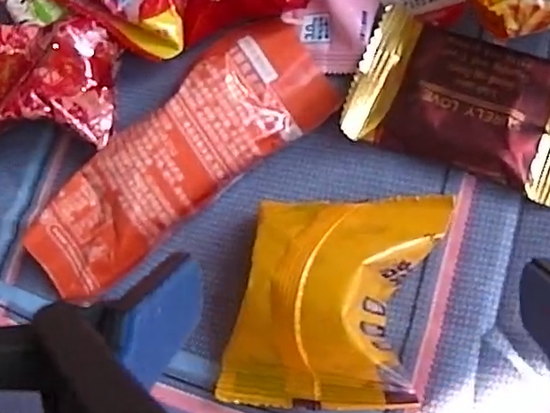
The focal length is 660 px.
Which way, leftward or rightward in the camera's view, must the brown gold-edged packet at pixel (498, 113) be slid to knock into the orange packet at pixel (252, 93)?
leftward
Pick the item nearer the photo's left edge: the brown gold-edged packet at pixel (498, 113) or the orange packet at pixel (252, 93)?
the orange packet
